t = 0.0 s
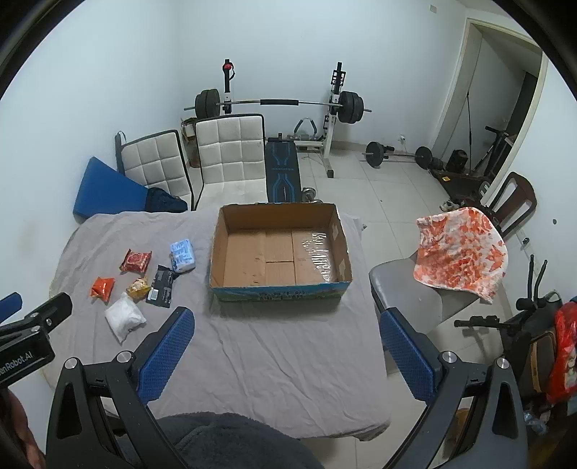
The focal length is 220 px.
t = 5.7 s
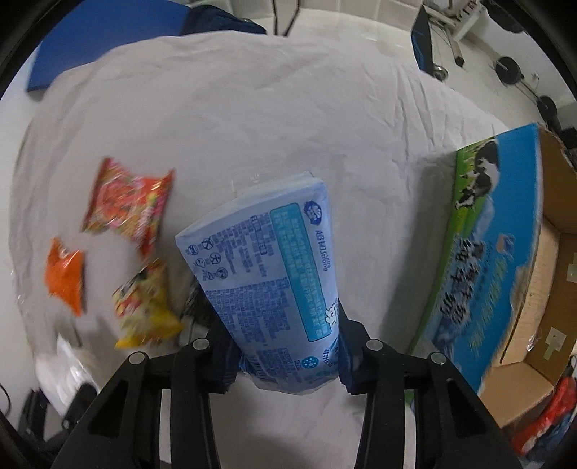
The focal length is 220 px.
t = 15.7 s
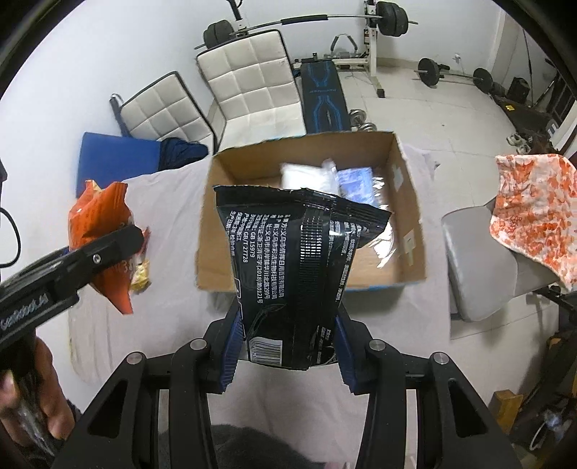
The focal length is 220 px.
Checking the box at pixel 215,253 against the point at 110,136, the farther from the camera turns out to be the point at 110,136.
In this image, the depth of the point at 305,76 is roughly 5ft.
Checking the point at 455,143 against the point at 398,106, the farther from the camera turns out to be the point at 398,106.
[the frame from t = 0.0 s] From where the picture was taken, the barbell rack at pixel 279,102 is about 6ft away.
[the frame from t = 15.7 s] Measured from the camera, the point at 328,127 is 4ft away.
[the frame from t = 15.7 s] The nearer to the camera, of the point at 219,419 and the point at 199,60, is the point at 219,419.
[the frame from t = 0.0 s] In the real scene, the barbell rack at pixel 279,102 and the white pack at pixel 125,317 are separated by 6ft, point to point.
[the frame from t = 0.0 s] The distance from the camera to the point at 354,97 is 5ft.
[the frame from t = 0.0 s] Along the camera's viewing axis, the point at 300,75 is 6ft out.
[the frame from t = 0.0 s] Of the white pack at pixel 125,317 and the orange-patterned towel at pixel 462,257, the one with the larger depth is the orange-patterned towel.
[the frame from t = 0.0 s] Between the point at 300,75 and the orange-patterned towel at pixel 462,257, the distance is 7ft.
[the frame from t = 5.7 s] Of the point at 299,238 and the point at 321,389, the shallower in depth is the point at 299,238.
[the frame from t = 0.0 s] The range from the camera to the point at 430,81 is 5ft.
